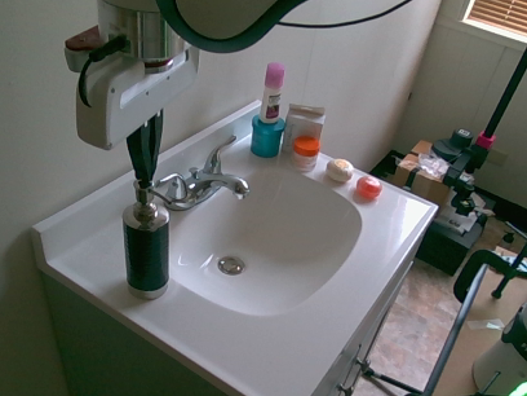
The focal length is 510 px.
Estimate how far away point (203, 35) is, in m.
0.41
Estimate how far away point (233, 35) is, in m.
0.41
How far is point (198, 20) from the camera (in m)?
0.39
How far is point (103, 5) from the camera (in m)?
0.49
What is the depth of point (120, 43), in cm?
49.9
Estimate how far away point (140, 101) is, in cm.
54.4
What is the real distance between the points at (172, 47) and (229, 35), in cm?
13.3
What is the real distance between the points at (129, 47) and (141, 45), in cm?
1.2
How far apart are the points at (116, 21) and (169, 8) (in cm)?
11.5
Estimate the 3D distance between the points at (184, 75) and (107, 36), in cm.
12.4
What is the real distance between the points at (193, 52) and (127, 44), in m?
0.13
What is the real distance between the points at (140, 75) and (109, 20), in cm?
5.8
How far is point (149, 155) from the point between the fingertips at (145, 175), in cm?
4.1
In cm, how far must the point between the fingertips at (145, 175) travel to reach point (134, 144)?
5.8
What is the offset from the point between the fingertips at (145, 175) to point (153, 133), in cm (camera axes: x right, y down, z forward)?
2.0, -4.3, -4.6
